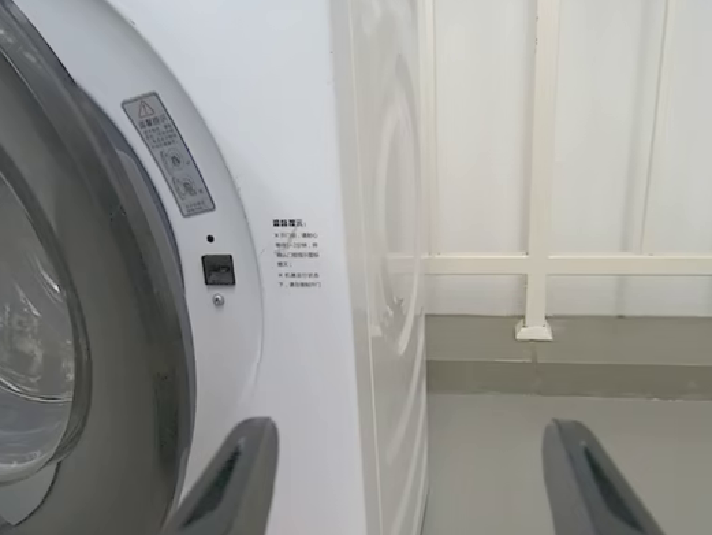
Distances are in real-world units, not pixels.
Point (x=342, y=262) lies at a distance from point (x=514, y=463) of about 694mm.
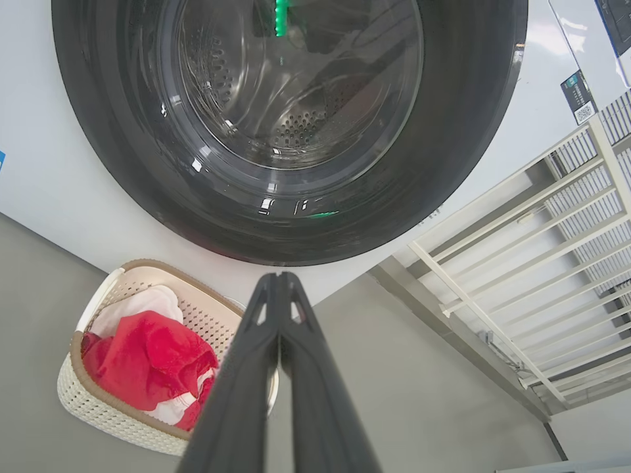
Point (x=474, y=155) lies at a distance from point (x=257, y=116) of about 274mm.
